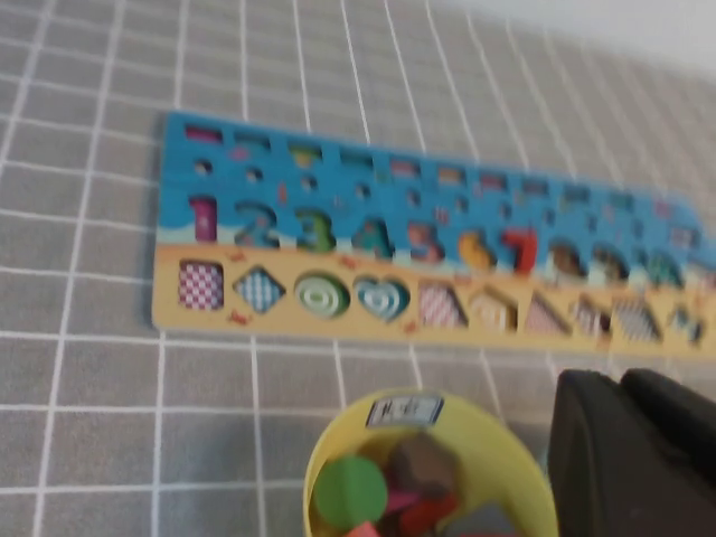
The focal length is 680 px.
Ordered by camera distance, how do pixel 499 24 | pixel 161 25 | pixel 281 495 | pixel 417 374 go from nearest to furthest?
pixel 281 495 → pixel 417 374 → pixel 161 25 → pixel 499 24

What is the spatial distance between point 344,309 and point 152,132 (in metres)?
0.155

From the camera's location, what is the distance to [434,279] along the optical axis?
16.09 inches

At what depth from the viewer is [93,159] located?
0.372m

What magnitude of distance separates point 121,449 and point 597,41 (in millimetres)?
660

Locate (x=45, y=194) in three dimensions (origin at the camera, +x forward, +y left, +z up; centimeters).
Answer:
(35.0, 15.7, 4.3)

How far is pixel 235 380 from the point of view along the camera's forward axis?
0.324 metres

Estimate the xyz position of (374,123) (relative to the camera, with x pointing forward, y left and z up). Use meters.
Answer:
(0.475, -0.016, 0.108)

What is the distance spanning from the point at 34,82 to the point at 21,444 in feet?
0.710

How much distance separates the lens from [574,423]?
0.102 m

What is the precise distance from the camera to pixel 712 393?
46.7 cm

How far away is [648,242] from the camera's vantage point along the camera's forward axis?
0.541m

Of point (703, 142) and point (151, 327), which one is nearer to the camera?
point (151, 327)

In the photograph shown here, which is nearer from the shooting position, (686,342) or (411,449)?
(411,449)

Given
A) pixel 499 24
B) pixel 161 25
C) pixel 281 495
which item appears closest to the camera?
pixel 281 495

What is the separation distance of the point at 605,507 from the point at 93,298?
29.6 cm

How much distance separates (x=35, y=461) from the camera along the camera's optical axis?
0.915ft

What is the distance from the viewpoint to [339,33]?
53.3 centimetres

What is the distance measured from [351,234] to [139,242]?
11.8 cm

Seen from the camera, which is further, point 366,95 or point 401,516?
point 366,95

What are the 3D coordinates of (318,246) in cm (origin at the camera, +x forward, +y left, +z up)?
(38.0, 1.8, 1.7)

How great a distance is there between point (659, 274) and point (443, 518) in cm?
31.1

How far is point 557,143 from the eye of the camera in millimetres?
566
